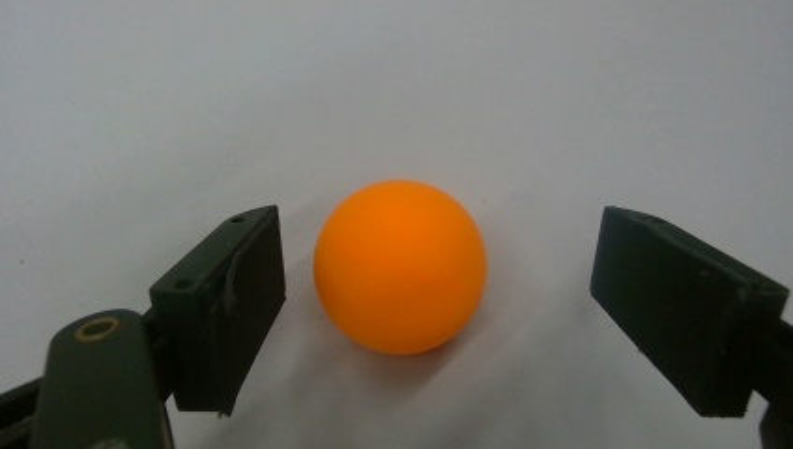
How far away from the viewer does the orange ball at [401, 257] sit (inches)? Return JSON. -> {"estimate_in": 3.3}
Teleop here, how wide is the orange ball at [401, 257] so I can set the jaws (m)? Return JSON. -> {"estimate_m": 0.038}
